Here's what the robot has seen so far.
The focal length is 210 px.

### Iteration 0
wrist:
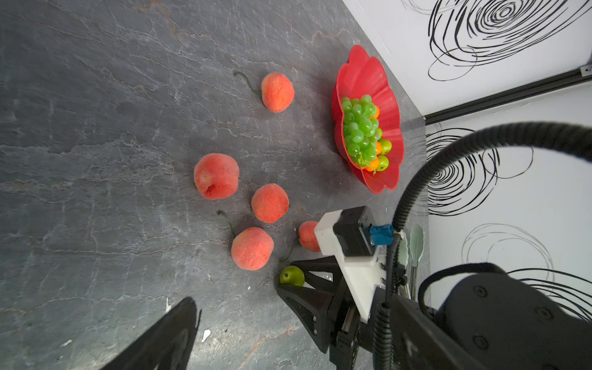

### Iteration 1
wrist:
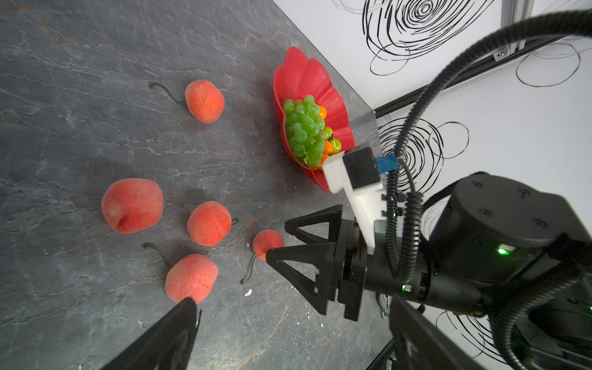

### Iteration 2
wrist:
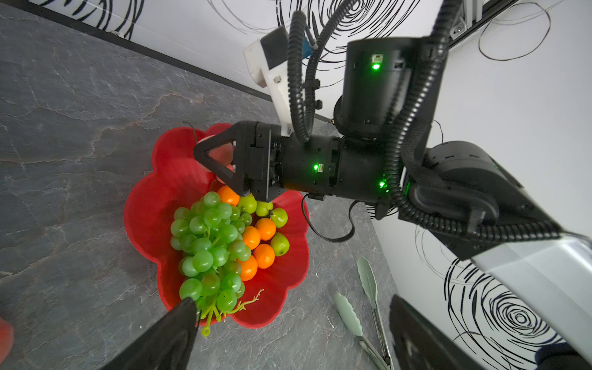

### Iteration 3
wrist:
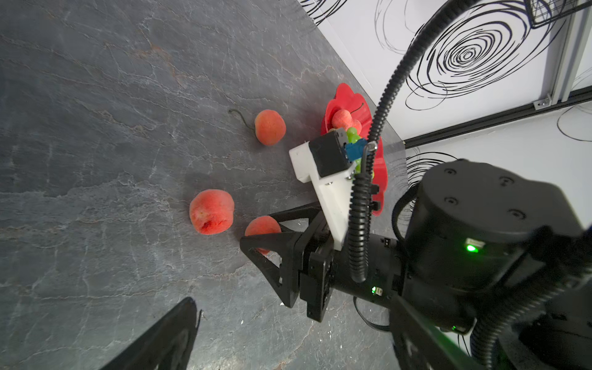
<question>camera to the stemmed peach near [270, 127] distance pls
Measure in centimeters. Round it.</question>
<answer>26 centimeters.</answer>
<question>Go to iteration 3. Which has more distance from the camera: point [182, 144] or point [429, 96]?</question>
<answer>Point [429, 96].</answer>
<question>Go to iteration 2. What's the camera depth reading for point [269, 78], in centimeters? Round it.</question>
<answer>20 centimeters.</answer>
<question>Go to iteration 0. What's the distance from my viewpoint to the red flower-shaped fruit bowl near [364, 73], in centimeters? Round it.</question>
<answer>41 centimeters.</answer>
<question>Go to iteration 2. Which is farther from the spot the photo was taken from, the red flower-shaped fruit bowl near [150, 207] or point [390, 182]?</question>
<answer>The red flower-shaped fruit bowl near [150, 207].</answer>
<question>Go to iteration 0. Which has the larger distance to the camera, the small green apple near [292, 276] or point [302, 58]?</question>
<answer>Point [302, 58].</answer>
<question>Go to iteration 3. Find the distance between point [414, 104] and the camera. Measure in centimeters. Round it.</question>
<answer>71 centimeters.</answer>
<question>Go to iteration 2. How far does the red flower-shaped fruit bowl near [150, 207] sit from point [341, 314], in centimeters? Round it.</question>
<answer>36 centimeters.</answer>
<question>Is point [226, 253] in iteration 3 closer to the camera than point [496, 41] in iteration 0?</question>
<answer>Yes.</answer>
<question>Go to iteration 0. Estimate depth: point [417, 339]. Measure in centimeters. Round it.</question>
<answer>7 centimeters.</answer>
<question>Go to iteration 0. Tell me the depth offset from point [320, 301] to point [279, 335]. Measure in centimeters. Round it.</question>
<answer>6 centimeters.</answer>
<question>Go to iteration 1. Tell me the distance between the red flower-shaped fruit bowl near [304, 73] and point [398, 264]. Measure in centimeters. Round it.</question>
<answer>36 centimeters.</answer>
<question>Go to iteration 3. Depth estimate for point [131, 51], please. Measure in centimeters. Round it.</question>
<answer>19 centimeters.</answer>
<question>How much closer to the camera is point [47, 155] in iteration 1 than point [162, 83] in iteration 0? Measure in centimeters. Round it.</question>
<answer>4 centimeters.</answer>
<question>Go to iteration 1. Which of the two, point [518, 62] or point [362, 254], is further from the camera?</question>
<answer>Point [518, 62].</answer>
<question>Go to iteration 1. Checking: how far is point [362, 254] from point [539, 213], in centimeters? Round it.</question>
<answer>11 centimeters.</answer>
